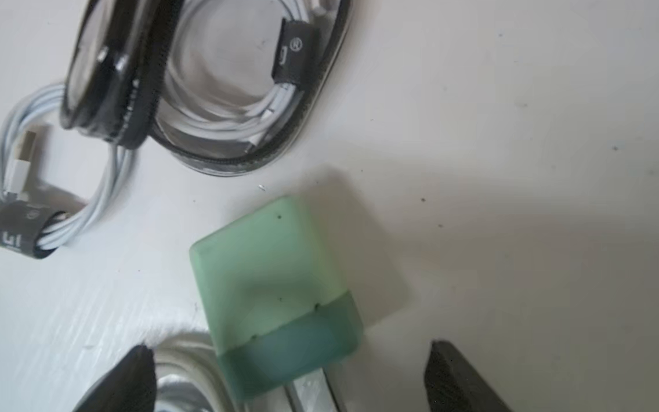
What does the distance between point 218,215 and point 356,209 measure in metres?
0.052

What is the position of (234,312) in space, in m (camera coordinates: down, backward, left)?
(0.029, -0.118, 0.029)

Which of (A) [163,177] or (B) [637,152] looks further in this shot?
(A) [163,177]

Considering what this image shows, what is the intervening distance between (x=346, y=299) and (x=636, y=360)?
0.272 feet

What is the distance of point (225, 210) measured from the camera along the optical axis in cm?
14.7

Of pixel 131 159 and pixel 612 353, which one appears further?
pixel 131 159

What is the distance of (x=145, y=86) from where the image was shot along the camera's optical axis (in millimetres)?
100

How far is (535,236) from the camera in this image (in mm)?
134

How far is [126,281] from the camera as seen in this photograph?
152 mm

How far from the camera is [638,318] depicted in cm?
13.0

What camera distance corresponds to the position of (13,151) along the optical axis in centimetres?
15.7

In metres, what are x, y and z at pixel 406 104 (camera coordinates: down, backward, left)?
(-0.034, -0.140, -0.027)

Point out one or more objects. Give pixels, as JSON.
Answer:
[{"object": "cable", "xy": [239, 47]}]

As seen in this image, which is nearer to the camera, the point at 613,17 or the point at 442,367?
the point at 442,367

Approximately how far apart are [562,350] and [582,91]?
0.246ft

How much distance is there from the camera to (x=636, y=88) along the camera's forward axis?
132mm

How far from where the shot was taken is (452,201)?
0.450 ft

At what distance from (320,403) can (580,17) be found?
14.8 cm
